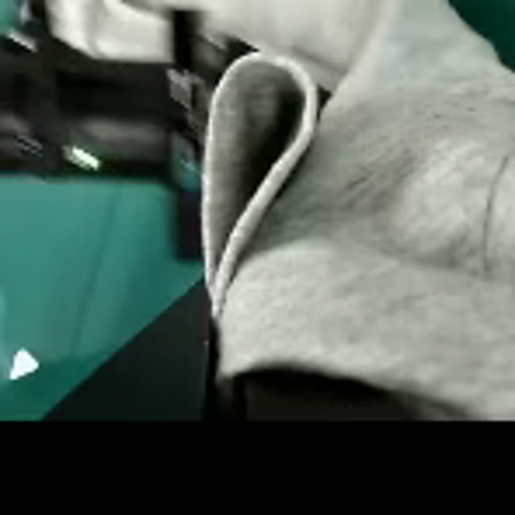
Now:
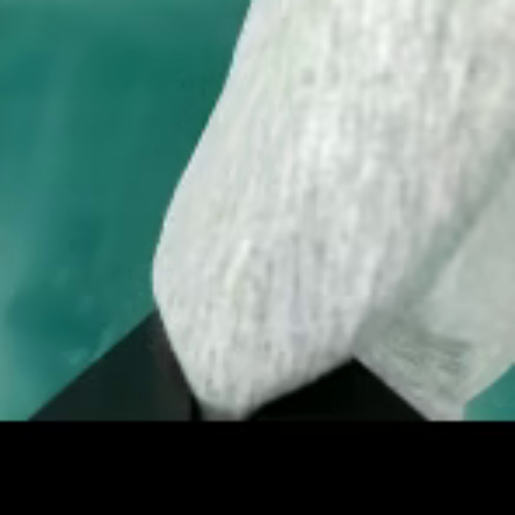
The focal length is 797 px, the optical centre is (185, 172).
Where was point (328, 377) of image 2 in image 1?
on the gripper
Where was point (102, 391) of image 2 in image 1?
on the gripper
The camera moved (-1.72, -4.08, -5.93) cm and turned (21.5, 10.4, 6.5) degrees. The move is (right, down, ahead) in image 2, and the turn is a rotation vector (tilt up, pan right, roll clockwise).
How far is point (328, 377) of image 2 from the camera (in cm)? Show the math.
In image 1: it moves with the camera, so can't triangulate
Depth ≈ 13.8 cm
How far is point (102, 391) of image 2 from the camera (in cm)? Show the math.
In image 1: it moves with the camera, so can't triangulate
Depth ≈ 13.5 cm
